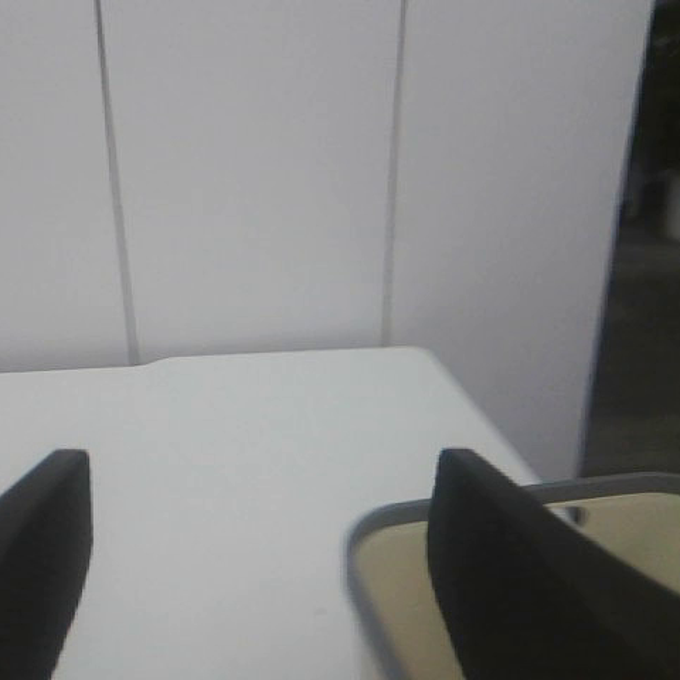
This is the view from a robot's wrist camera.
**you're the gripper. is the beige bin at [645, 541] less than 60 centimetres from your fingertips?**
yes

